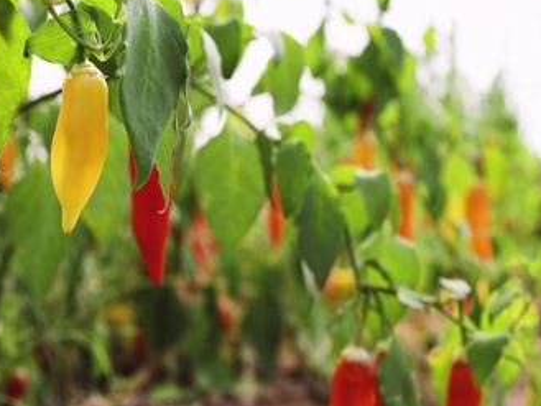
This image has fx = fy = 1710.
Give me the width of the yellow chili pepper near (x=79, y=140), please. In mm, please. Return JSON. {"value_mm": 25}
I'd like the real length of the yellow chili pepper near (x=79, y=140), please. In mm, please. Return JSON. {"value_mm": 80}
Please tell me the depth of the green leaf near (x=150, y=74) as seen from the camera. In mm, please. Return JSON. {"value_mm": 775}
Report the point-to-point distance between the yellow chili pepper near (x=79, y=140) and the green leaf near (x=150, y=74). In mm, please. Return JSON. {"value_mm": 48}
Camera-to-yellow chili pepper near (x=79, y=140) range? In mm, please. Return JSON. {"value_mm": 795}
